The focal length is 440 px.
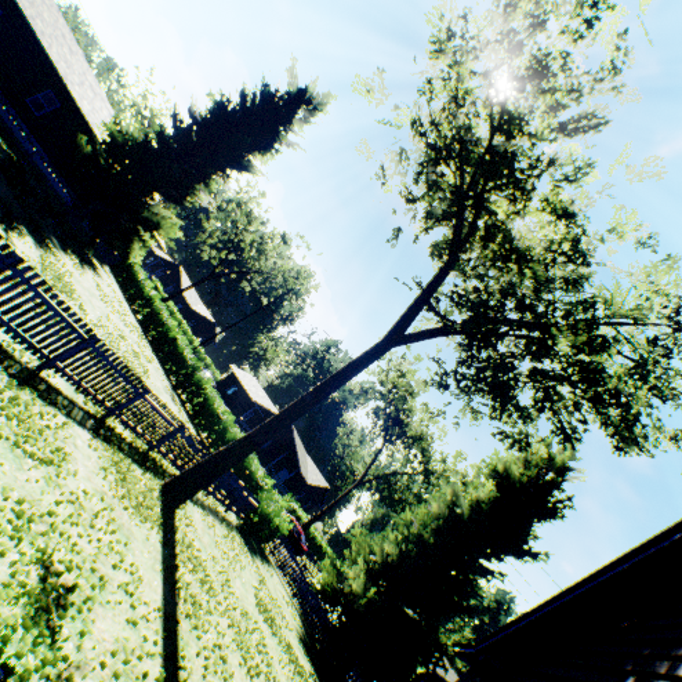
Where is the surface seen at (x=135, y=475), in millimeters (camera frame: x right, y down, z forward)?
(-5183, 3385, 10964)

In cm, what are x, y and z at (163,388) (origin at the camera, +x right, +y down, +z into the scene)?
(-981, 261, 2398)

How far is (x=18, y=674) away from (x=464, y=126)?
15.4 meters

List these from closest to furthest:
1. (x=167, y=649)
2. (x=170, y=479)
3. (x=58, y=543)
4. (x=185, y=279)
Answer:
1. (x=58, y=543)
2. (x=167, y=649)
3. (x=170, y=479)
4. (x=185, y=279)

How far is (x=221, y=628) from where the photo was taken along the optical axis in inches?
409

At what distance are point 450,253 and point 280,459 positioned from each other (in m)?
45.2

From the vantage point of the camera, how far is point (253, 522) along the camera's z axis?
841 inches

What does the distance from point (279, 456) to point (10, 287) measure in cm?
5177

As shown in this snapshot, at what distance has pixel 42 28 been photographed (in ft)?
78.3

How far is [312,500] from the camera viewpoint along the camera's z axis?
60.7m

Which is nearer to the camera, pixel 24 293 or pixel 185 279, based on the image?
pixel 24 293

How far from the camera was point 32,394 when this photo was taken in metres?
8.20

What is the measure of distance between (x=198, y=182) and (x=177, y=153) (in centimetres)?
224

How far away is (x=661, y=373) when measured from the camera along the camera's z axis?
16.1 metres

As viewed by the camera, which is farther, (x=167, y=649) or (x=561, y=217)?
(x=561, y=217)

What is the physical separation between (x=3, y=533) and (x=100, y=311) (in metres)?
16.6

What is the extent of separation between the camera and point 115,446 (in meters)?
10.7

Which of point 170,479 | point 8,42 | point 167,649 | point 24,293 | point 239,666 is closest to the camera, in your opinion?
point 167,649

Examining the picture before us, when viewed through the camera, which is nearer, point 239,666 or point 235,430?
point 239,666

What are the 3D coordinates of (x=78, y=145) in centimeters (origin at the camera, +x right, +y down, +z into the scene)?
(-1641, -1219, 2666)

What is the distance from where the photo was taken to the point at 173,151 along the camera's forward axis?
1111 inches

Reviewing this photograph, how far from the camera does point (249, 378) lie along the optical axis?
66641 millimetres

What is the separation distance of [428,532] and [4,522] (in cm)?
1934
